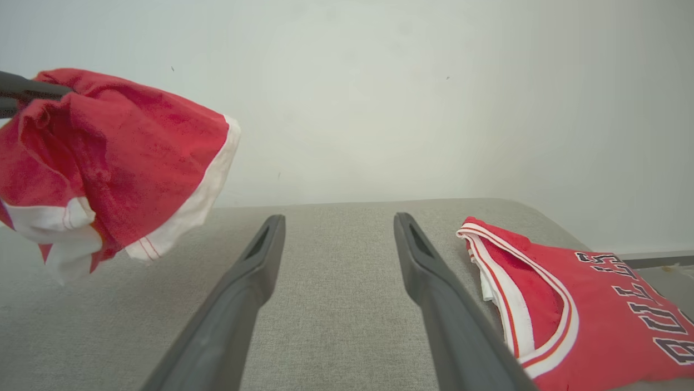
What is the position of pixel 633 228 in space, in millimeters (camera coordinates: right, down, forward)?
(805, 90, 721)

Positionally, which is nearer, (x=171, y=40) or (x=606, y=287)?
(x=606, y=287)

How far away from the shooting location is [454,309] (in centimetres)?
6.6

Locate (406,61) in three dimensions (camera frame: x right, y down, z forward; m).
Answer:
(0.122, -0.275, 0.575)

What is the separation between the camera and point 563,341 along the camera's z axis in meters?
0.203

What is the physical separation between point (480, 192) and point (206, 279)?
637 millimetres

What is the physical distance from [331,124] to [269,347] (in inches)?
19.40

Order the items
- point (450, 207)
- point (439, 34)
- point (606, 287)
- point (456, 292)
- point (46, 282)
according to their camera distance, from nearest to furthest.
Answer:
point (456, 292) → point (606, 287) → point (46, 282) → point (450, 207) → point (439, 34)

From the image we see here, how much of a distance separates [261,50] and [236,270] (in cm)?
59.7

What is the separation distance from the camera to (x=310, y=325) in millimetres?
247

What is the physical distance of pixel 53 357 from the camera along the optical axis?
0.222 meters

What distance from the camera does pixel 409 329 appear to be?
241 millimetres

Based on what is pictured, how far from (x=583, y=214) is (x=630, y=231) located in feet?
0.565

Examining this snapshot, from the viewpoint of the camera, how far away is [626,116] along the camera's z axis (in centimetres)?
61.0

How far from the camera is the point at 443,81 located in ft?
1.935

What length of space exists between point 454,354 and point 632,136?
89.0 cm

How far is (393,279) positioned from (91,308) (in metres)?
0.325

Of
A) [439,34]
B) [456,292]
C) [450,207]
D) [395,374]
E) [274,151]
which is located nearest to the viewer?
[456,292]

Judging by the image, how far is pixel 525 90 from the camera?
23.38 inches

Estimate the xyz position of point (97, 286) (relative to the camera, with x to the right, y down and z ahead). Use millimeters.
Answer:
(-290, 104, 301)

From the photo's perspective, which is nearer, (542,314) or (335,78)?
(542,314)

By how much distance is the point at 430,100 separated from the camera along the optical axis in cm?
60.3
